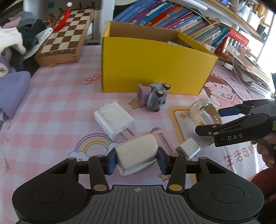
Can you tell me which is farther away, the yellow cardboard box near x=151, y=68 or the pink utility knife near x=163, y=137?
yellow cardboard box

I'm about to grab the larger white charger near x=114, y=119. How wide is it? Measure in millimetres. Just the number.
44

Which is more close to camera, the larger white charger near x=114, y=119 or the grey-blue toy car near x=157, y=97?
larger white charger

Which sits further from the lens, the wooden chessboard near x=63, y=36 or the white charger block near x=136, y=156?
wooden chessboard

